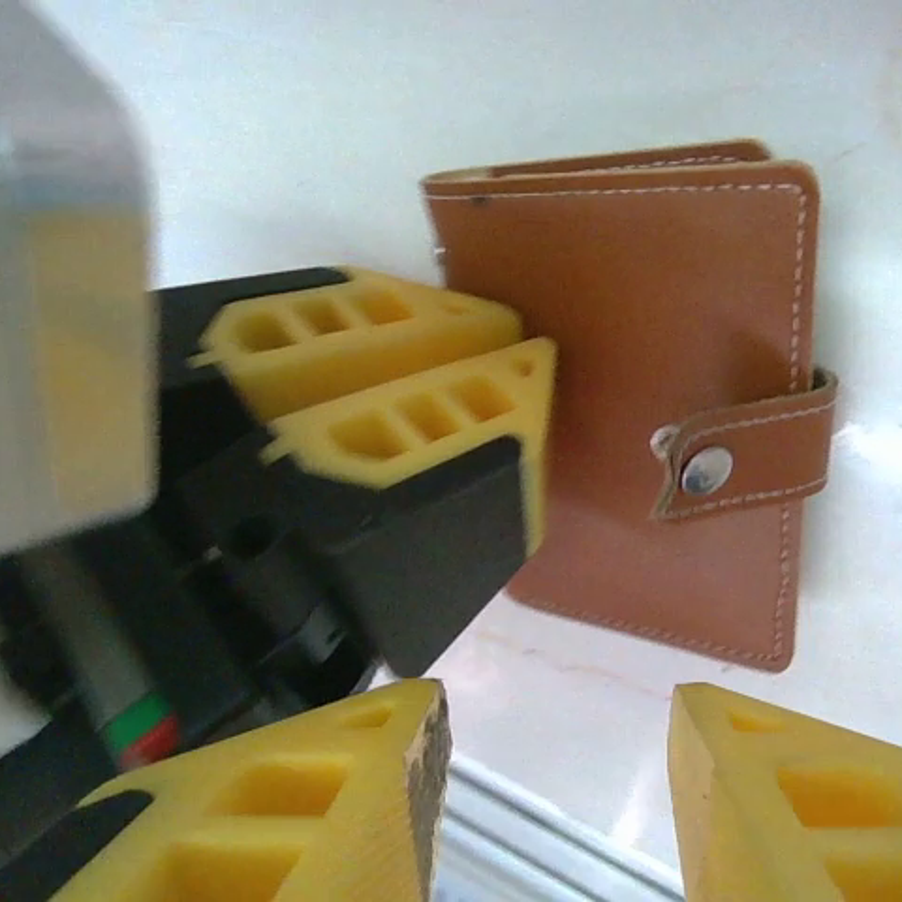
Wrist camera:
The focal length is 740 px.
In the gripper's camera frame, the direction toward the snap button @ 705,474 is up.
The horizontal offset in the image from the tool tip to the strap is 3 cm right.
From where the picture was taken, the snap button @ 705,474 is about 13 cm away.
Going by the hand-eye camera, the hand must shift toward the strap up.
With the gripper as reference, the snap button @ 705,474 sits to the right.
